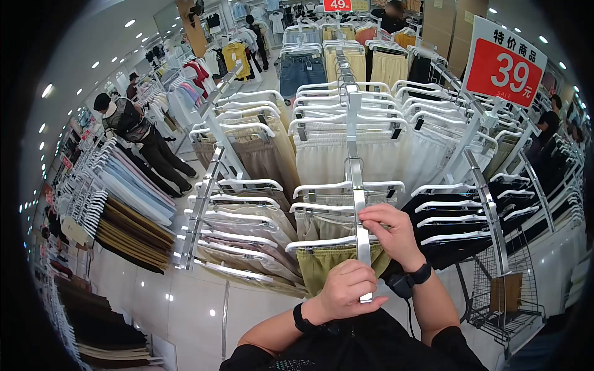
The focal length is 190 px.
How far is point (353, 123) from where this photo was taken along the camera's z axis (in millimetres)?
457

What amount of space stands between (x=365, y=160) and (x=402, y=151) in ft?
0.53

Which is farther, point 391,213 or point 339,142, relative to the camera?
point 339,142

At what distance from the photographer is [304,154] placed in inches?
24.38

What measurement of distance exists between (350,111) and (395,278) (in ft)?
1.25

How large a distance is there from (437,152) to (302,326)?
2.212ft

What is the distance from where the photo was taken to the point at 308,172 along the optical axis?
2.319ft

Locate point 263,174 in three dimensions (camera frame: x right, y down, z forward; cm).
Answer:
(-17.7, -5.8, 71.4)

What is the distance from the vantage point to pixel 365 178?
0.69 metres

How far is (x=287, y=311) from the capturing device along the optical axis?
14.39 inches

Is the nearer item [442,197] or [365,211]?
[365,211]

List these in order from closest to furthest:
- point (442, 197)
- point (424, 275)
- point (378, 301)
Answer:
point (378, 301)
point (424, 275)
point (442, 197)

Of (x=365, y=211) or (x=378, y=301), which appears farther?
(x=365, y=211)

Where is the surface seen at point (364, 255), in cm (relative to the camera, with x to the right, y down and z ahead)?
(10.3, 12.3, 33.2)

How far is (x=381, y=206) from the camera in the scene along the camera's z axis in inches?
14.03

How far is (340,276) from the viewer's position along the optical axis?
0.29 metres

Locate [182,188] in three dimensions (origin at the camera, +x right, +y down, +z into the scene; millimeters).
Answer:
(-1602, -20, 2013)

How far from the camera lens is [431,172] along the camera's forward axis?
2.122 feet

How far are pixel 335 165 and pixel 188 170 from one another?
2.13m

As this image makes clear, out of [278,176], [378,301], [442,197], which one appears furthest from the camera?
[278,176]

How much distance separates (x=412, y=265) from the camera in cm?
31.3

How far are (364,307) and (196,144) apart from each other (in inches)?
29.58

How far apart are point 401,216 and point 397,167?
0.44 metres
